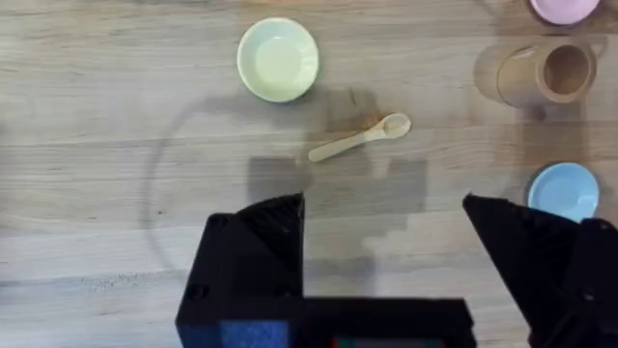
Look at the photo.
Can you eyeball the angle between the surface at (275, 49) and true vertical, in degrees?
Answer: 88°
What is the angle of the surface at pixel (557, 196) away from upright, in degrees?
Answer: 88°
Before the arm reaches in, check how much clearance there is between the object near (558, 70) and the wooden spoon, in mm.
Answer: 98 mm
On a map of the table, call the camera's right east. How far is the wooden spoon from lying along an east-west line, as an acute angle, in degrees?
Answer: 16°
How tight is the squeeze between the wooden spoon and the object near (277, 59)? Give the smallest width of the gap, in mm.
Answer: 54 mm
